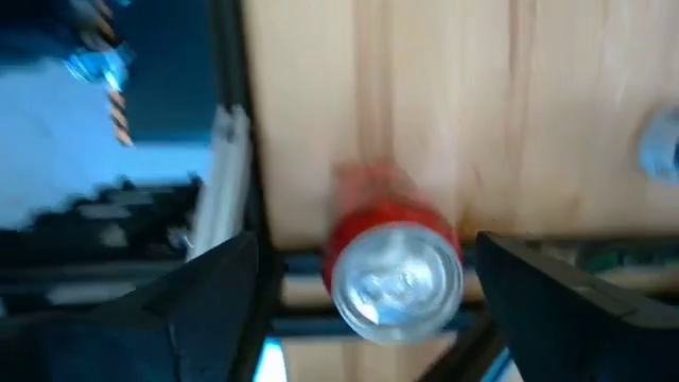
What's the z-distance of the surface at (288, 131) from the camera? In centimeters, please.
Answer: Its depth is about 25.4 cm.
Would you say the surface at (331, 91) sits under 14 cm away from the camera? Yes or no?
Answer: no
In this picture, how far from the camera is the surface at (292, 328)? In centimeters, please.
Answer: The camera is 27.4 cm from the surface at (292, 328).
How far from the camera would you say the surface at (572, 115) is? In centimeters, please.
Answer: Roughly 24.3 cm.
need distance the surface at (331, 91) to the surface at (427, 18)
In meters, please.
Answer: Approximately 0.080 m.
